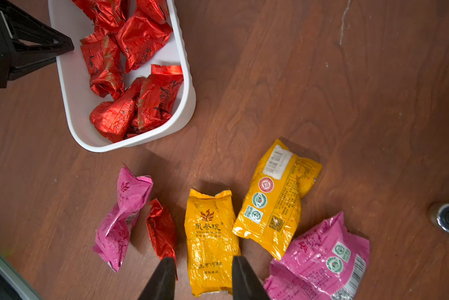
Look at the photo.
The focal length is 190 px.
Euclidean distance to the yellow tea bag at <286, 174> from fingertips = 13.4 centimeters
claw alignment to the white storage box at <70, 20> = left by 20.1 centimeters and up by 13.0 centimeters
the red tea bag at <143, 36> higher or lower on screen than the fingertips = higher
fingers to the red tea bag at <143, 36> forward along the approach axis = 24.7 centimeters
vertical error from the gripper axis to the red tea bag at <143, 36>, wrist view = up by 10.9 centimeters
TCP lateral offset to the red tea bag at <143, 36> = left by 8.9 centimeters
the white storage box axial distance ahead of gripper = 27.4 centimeters
